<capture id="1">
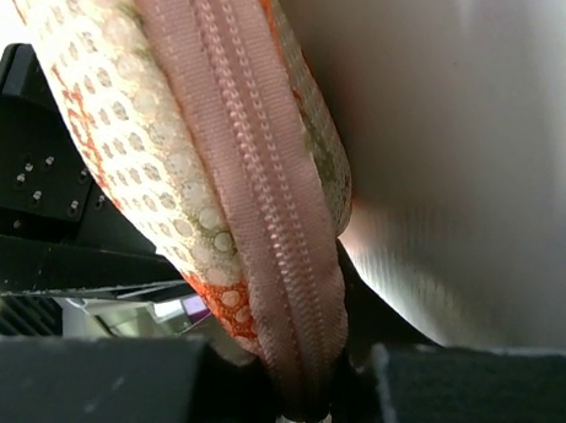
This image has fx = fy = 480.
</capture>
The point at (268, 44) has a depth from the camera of 0.069 m.
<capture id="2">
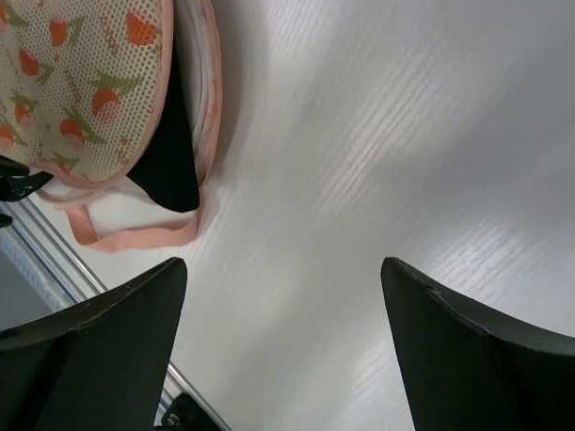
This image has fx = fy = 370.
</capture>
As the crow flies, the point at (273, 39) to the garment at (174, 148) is 0.087 m.
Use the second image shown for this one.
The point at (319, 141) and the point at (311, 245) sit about 0.068 m from each other.
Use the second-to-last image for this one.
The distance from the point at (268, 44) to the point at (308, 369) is 0.051 m.
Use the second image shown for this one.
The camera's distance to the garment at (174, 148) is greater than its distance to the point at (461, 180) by 0.044 m.
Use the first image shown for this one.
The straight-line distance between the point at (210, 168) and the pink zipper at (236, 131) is 0.006 m.
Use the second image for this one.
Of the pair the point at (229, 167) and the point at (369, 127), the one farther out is the point at (229, 167).
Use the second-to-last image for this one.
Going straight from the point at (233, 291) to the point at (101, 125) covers 0.032 m.
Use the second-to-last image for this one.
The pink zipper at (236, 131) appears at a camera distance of 0.069 m.
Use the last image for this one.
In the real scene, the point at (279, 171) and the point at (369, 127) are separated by 0.066 m, point to point.
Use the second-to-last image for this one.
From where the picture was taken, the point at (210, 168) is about 0.070 m away.
